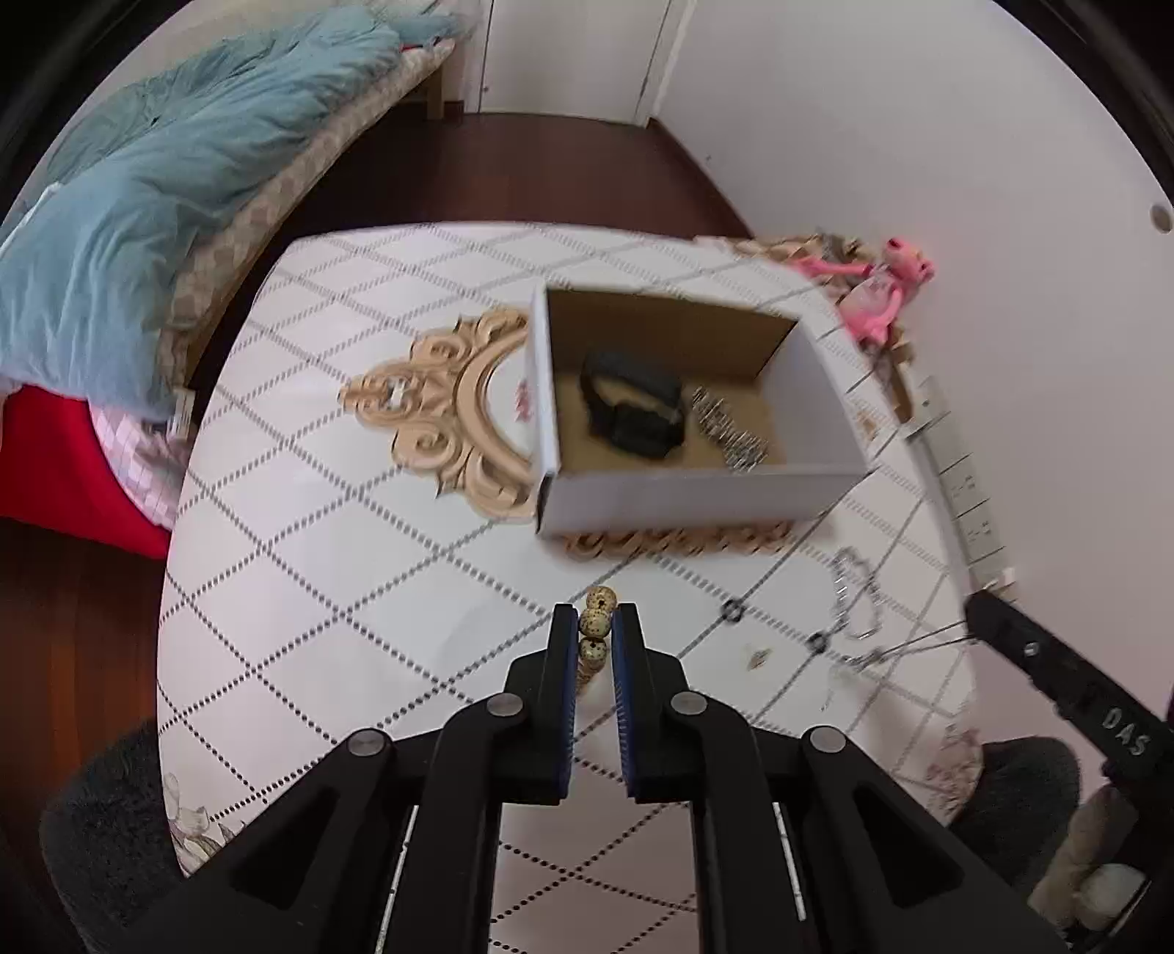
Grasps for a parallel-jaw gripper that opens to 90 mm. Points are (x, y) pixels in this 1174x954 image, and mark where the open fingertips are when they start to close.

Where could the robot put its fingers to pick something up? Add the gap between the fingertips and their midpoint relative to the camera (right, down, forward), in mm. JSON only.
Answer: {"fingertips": [[688, 460], [718, 546]], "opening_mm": 48, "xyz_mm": [55, 1, 218]}

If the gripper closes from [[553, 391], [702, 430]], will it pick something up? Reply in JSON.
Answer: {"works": false, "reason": "blocked"}

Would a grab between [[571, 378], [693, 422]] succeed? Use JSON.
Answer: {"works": true}

